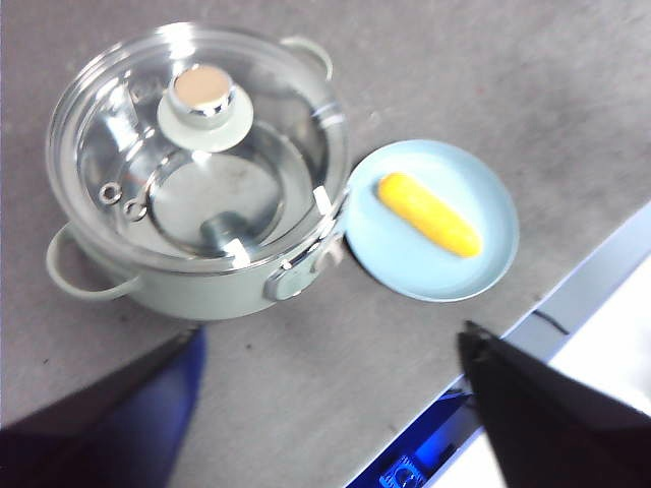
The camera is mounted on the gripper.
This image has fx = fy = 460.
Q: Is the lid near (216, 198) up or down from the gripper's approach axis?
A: Down.
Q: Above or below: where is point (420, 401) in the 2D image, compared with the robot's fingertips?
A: Below.
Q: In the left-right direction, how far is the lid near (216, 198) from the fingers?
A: Left by 4.6 in.
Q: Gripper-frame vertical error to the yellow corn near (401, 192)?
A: Down by 2.1 in.
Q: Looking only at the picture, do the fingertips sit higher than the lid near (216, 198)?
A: No.
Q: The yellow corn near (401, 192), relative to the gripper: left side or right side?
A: Right.
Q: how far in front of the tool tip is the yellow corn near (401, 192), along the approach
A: 15.0 in.
